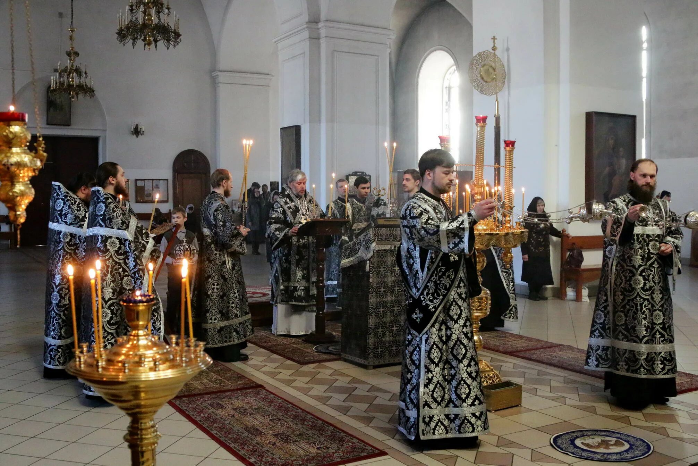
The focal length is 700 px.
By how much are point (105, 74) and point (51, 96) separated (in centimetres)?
137

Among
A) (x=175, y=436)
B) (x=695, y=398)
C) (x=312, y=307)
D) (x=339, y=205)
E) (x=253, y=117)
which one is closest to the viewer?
(x=175, y=436)

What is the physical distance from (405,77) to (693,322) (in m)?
13.5

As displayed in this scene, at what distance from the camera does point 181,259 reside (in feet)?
20.9

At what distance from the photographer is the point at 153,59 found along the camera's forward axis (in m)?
17.9

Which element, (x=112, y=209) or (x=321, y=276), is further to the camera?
(x=321, y=276)

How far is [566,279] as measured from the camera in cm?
933

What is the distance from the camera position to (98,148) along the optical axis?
1792cm

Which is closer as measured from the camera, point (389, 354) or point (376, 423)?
point (376, 423)

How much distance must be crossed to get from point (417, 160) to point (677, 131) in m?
7.12

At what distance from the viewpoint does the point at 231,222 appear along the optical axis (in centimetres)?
578

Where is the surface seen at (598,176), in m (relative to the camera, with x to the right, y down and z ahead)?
(3.42, -0.78, 9.63)

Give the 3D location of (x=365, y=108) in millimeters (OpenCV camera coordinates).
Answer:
(289, -2230, 12617)

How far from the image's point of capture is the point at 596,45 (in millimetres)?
9672

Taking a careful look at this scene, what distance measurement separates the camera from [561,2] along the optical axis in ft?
31.0

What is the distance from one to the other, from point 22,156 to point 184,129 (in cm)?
1698

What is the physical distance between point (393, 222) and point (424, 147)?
14359mm

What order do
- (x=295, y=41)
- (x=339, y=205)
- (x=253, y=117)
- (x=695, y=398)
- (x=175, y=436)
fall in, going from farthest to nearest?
1. (x=253, y=117)
2. (x=295, y=41)
3. (x=339, y=205)
4. (x=695, y=398)
5. (x=175, y=436)

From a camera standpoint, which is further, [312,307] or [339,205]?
[339,205]

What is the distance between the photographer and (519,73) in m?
9.73

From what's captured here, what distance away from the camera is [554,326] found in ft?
24.5

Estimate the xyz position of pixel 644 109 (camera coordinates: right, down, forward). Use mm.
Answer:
(6575, -2741, 15680)

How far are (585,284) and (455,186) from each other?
5.19m
